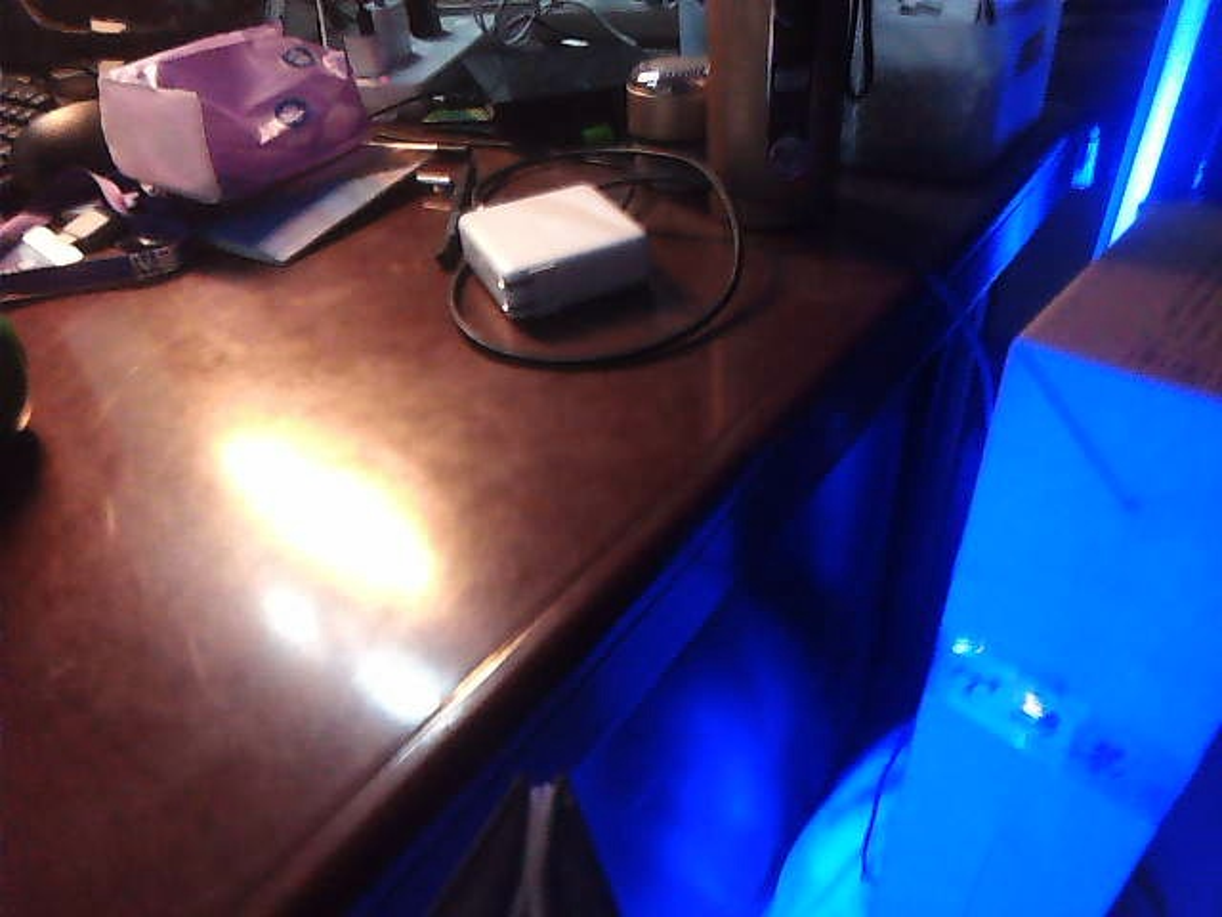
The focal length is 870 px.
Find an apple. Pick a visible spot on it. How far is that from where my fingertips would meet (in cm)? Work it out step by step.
Where the fingertips would meet: pixel (540, 793), depth ~ 9.6 cm
Apple: pixel (10, 381), depth ~ 34.8 cm
Ahead = object depth - fingertip depth = 34.8 - 9.6 = 25.2 cm
Right of the fingertips ~ -23.5 cm
Down from the fingertips ~ -6.7 cm
Straight-line distance = sqrt(ahead**2 + right**2 + down**2) = sqrt(25.2**2 + (-23.5)**2 + (-6.7)**2) = 35.1 cm
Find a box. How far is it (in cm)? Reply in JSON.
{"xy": [1127, 575], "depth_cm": 33.7}
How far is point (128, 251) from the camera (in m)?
0.53
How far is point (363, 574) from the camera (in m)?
0.29
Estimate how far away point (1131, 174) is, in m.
0.61
